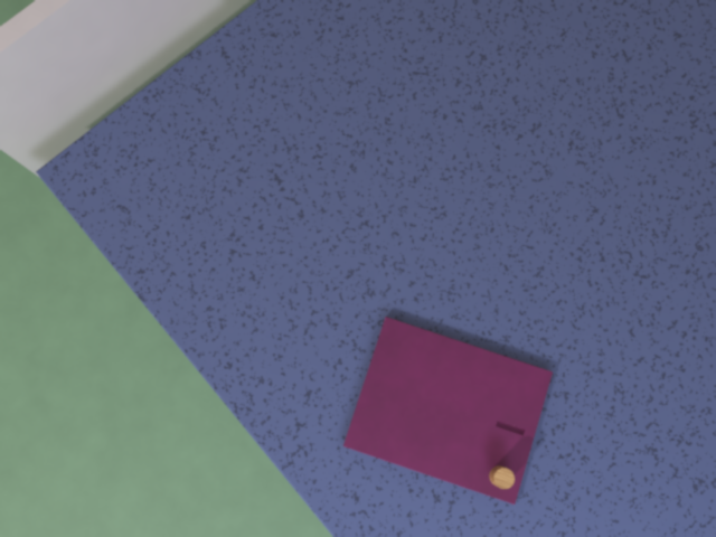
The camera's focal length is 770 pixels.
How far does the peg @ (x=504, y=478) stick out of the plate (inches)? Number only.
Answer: 1.0
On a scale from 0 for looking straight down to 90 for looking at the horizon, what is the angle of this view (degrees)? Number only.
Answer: 10
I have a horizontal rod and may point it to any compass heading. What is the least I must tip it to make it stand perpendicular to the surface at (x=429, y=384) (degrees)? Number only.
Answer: 90
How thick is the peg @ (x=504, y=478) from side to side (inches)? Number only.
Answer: 0.8
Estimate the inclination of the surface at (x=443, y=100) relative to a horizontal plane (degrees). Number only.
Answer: 0
